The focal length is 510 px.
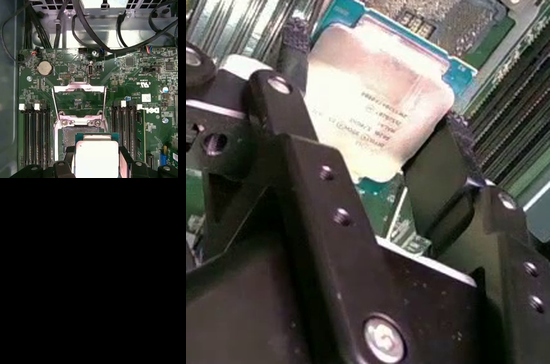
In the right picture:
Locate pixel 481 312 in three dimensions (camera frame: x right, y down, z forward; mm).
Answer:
(19, 22, 90)

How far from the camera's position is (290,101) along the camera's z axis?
0.343 feet

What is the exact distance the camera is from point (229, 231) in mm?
96

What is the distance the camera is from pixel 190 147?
10.0 cm

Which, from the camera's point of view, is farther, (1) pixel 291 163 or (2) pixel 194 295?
(1) pixel 291 163

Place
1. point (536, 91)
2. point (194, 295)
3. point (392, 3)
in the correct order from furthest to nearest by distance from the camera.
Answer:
point (536, 91), point (392, 3), point (194, 295)

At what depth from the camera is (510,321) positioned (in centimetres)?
8.2

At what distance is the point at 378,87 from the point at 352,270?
0.260 ft

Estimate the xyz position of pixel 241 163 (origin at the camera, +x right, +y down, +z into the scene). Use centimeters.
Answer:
(-2.7, -0.4, 10.7)

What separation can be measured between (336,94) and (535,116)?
112mm

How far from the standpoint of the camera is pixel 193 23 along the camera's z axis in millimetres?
183

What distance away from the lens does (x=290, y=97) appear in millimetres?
106

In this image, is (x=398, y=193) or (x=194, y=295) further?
(x=398, y=193)

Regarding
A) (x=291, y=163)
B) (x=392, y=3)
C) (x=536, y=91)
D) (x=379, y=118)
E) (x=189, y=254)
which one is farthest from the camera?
(x=189, y=254)

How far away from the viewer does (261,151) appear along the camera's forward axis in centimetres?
9.3

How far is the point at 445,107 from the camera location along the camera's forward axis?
0.480 ft

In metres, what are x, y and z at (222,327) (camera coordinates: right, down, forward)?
(-0.017, 0.017, 0.061)

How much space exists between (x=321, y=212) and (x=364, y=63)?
70 mm

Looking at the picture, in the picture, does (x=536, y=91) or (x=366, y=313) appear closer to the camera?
(x=366, y=313)

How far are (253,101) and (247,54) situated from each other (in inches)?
3.91

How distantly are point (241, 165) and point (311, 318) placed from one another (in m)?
0.050

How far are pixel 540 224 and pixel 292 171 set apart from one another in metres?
0.176

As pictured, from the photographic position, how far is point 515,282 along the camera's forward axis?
0.091 m
